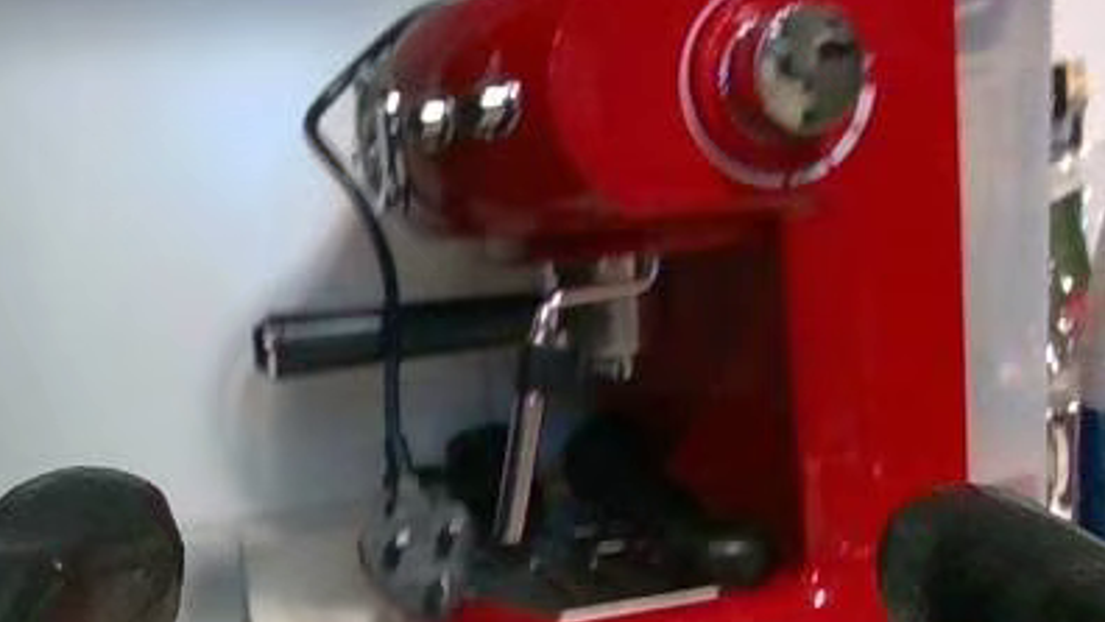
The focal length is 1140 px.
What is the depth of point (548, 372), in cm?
42.1
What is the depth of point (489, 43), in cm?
39.1
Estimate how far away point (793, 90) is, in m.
0.383
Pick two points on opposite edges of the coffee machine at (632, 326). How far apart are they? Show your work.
Real span ≈ 31.1 cm
Edge pixels: (263, 322), (1042, 331)
Apparent span = √((1042 - 263)² + (331 - 322)²) = 779 px
